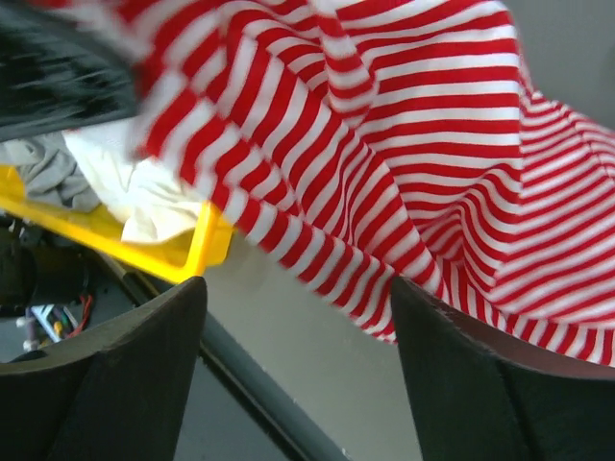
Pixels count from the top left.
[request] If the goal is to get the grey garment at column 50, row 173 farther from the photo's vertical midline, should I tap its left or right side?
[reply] Right
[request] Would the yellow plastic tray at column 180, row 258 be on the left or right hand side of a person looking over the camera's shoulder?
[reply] Left
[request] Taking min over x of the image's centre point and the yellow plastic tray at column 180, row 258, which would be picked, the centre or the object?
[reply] The object
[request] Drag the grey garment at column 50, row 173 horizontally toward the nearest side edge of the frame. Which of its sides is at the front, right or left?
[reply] Left
